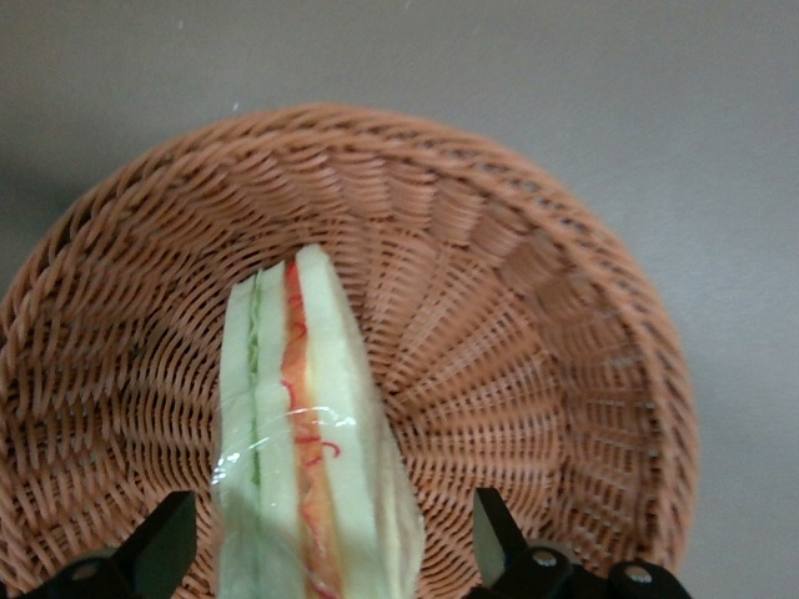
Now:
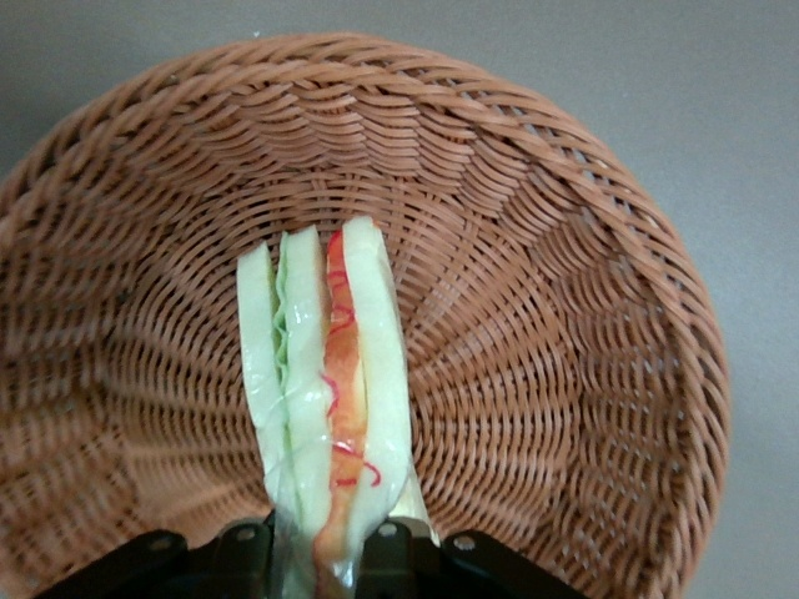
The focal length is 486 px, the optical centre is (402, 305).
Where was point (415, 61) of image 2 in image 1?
[374, 122]
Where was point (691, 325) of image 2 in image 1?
[645, 323]
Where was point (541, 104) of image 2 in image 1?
[488, 145]
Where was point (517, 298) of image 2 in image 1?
[492, 316]
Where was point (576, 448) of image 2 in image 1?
[565, 448]
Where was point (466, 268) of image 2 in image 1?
[443, 293]
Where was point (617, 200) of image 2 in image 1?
[565, 221]
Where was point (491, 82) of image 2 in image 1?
[443, 132]
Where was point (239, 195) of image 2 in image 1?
[232, 249]
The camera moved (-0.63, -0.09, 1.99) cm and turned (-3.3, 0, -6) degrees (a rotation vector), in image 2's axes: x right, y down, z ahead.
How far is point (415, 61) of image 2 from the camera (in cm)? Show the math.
Same point in image 1: (374, 122)
Lens distortion: small
With the camera's turn undone = (374, 122) rotated by (3.3, 0, 6) degrees = (395, 87)
Shift in y = 87 − 61 = 26 px
Pixels from centre = 87 − 305 = -218 px
Depth = (focal length × move down − pixels from centre × move ahead) / shift = (486 × (-0.09) − (-218) × 1.99) / 26 = (-43.74 − (-433.82)) / 26 = 390.08 / 26 = 15.0 cm
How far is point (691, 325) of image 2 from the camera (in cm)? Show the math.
Same point in image 1: (645, 323)
Lens distortion: small
With the camera's turn undone = (645, 323) rotated by (3.3, 0, 6) degrees = (643, 320)
Shift in x = 643 − 691 = -48 px
Pixels from centre = 643 − 402 = 241 px
Depth = (focal length × move right − pixels from centre × move ahead) / shift = (486 × (-0.63) − 241 × 1.99) / (-48) = (-306.18 − 479.59) / (-48) = -785.77 / (-48) = 16.4 cm
